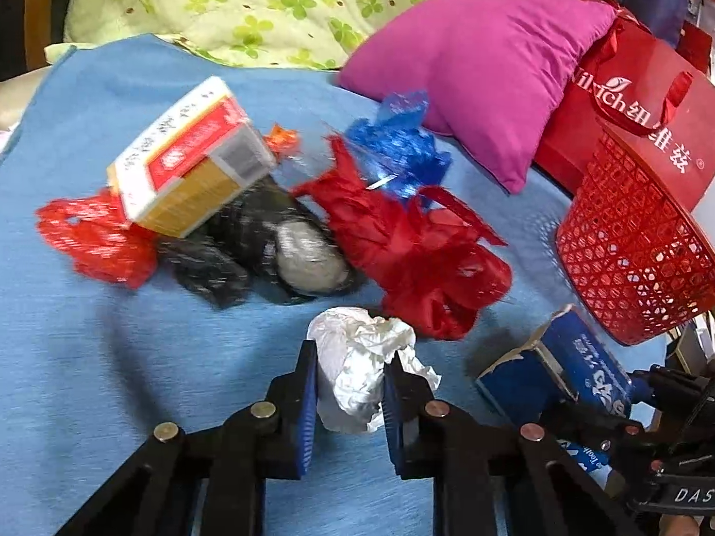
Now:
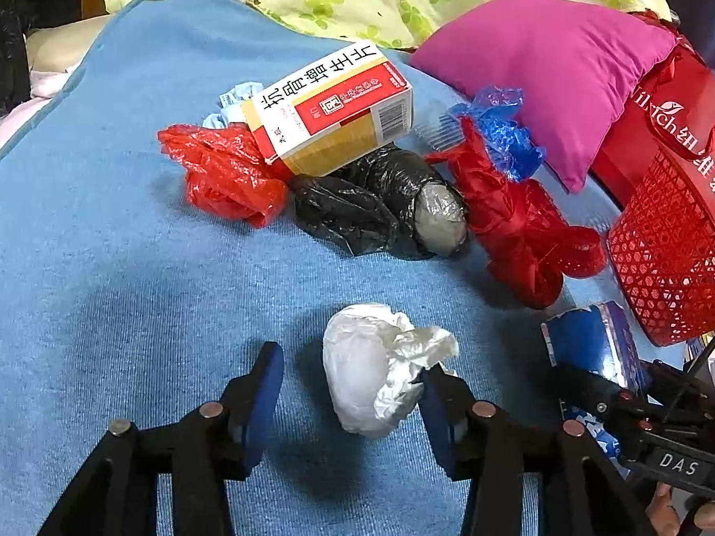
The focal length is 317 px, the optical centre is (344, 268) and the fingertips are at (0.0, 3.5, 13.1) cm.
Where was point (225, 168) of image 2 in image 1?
[90, 237]
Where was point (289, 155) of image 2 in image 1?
[143, 217]
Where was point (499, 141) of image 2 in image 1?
[394, 154]
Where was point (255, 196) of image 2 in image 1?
[109, 264]
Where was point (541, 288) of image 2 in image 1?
[441, 320]
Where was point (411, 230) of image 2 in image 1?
[273, 276]
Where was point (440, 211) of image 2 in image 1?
[298, 252]
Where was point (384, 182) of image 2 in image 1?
[244, 227]
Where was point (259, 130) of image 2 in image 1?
[119, 194]
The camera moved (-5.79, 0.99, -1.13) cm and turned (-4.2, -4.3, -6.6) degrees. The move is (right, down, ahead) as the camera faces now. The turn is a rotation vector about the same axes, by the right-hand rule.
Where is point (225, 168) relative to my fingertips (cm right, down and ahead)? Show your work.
Same point in image 1: (90, 237)
Lens distortion: too large to triangulate
Depth ≈ 13.1 cm
Right of the camera ≈ -5.4 cm
Down from the camera ≈ -4.5 cm
From the fingertips = (right, down, depth) − fingertips = (-5.4, -4.5, 13.1) − (0.0, 3.5, 13.1) = (-5.4, -8.0, 0.0) cm
Would the fingertips close on that exact spot? no
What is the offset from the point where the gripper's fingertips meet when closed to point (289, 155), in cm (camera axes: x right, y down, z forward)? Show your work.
Same point in image 1: (143, 217)
Lens distortion: too large to triangulate
Depth ≈ 14.5 cm
Right of the camera ≈ -2.6 cm
Down from the camera ≈ -5.5 cm
From the fingertips = (right, down, depth) − fingertips = (-2.6, -5.5, 14.5) − (0.0, 3.5, 13.1) = (-2.6, -9.0, 1.4) cm
Would the fingertips close on that exact spot? no
